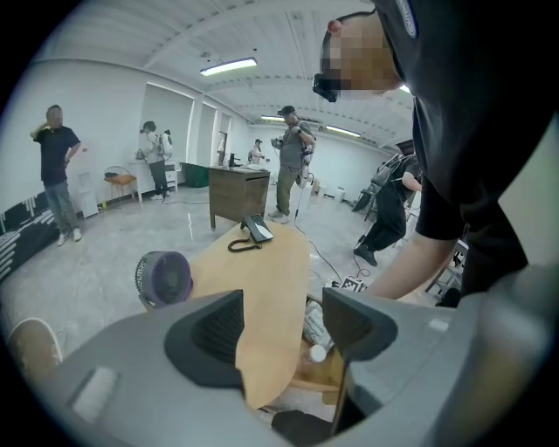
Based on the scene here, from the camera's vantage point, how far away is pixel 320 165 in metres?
4.75

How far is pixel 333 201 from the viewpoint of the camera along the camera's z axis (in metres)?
4.86

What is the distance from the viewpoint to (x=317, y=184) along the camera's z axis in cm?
507.2

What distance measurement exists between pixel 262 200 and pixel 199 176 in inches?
88.30

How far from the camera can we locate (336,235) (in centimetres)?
208.4

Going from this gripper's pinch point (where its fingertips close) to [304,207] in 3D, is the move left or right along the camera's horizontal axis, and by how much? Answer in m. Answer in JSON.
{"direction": "right", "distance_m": 0.515}

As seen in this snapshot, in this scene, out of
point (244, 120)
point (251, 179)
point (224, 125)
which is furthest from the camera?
point (244, 120)

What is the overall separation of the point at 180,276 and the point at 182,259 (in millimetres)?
49

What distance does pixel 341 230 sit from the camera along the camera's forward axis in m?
2.33

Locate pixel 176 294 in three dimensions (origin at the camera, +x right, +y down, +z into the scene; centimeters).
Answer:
(-28.8, 19.1, 28.6)

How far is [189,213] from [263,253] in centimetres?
176.1

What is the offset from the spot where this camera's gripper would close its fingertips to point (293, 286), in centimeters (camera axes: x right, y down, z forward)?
(4.4, 19.2, 39.2)

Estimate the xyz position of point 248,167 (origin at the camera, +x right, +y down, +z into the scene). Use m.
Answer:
(-0.435, -0.811, 1.685)

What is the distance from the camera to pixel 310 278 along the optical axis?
1.14 meters

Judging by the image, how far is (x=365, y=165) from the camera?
4.28m

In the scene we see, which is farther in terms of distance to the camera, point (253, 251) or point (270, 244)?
point (270, 244)

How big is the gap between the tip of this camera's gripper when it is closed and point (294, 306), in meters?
0.39

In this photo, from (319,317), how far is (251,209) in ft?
4.47

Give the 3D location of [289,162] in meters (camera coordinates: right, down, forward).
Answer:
(0.130, -0.890, 1.731)

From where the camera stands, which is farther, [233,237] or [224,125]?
[224,125]

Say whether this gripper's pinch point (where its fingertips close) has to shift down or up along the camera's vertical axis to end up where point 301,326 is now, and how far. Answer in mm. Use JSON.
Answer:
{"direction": "down", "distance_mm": 267}

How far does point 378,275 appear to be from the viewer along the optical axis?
4.267 feet

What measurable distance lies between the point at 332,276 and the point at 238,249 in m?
1.00

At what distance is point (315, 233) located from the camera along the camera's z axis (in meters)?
2.00

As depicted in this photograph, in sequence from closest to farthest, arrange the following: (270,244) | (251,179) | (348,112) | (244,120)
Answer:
1. (270,244)
2. (251,179)
3. (348,112)
4. (244,120)

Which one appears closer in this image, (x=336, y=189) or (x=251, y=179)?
(x=251, y=179)

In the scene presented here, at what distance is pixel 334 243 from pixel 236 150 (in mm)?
4906
